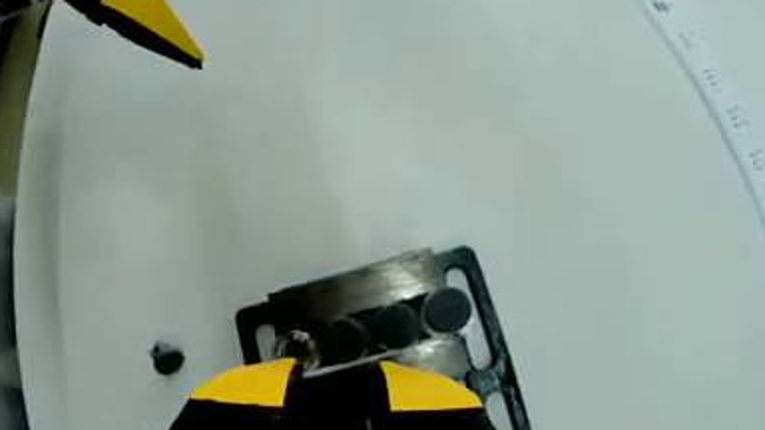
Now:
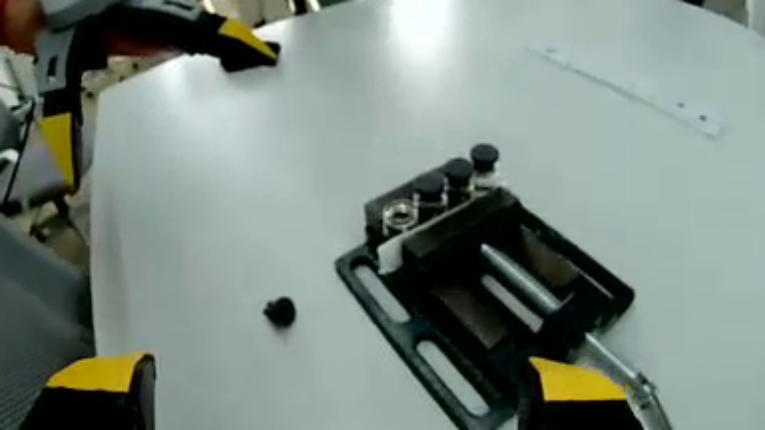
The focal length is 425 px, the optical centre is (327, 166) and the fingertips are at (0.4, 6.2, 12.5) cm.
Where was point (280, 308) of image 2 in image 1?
[168, 361]
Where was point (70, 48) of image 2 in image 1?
out of view
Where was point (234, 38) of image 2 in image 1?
[125, 16]
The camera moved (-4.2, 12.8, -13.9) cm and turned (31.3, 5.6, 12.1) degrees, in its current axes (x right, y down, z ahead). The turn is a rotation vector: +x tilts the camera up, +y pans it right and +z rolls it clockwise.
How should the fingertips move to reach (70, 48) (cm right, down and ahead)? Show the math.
Same point in image 1: out of view, so can't triangulate
Depth: about 24.2 cm
Right of the camera: about -17.4 cm
Down from the camera: about -8.0 cm
Offset = (right, down, depth) - fingertips = (-17.4, -8.0, 24.2) - (0.4, 6.2, 12.5) = (-17.8, -14.2, 11.7) cm
If I closed now, would that point be between the fingertips? no
